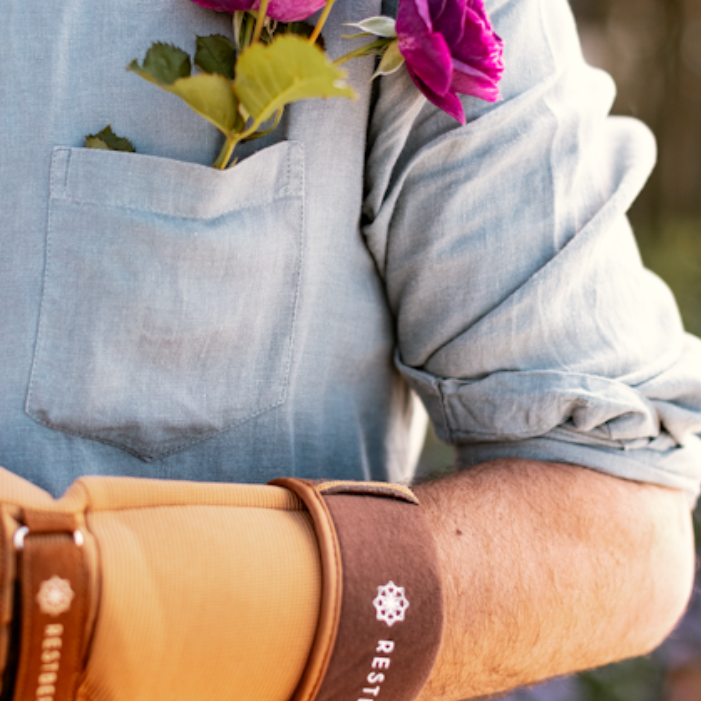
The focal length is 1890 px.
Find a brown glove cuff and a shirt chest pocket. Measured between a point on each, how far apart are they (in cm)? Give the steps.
Brown glove cuff: pixel (358, 628), depth: about 79.8 cm
Shirt chest pocket: pixel (168, 295), depth: about 88.2 cm
Gap in the image plane: about 16.4 cm
Depth gap = 88.2 - 79.8 = 8.4 cm
Distance = sqrt(gap in the image plane^2 + depth gap^2) = sqrt(16.4^2 + 8.4^2) = 18.4 cm
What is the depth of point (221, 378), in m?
0.902
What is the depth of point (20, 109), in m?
0.896
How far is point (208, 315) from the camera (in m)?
0.886
